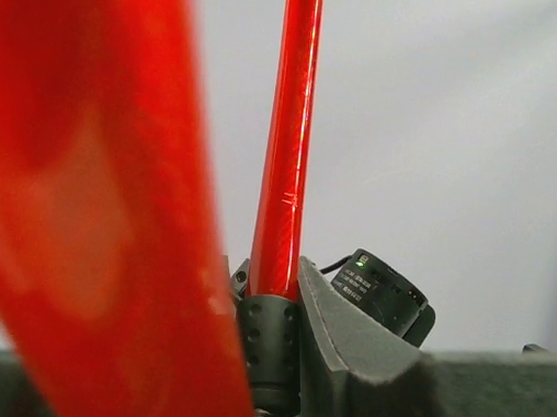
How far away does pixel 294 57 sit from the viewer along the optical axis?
0.501 feet

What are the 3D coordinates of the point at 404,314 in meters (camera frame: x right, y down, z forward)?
(0.078, 0.066, 0.294)

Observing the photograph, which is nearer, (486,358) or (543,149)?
(486,358)

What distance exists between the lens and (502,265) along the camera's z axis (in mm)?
729

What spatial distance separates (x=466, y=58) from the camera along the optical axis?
657 mm

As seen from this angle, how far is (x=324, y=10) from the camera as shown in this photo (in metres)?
0.635

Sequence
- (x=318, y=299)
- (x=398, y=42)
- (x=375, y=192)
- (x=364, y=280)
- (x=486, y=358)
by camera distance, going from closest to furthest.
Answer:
(x=486, y=358)
(x=318, y=299)
(x=364, y=280)
(x=398, y=42)
(x=375, y=192)

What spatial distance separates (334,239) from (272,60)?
273 millimetres

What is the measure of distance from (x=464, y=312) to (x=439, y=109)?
31.8 centimetres

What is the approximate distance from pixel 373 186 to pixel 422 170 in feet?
0.246

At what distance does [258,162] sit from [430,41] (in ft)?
0.957

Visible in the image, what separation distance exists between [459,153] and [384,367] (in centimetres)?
67.1

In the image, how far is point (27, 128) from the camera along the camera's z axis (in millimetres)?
76

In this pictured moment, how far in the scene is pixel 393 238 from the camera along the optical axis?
708mm

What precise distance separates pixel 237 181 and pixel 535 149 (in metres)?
0.436

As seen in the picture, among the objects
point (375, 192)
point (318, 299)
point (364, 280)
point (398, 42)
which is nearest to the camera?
point (318, 299)

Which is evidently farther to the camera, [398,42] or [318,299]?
[398,42]

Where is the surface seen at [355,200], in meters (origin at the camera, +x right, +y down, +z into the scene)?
(0.113, -0.011, 0.695)

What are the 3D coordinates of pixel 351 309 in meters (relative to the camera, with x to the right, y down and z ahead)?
(0.015, 0.021, 0.100)

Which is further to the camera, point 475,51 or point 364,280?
point 475,51

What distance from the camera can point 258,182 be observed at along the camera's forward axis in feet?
2.258

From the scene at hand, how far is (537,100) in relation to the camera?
673mm

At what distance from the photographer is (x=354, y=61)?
0.653 metres
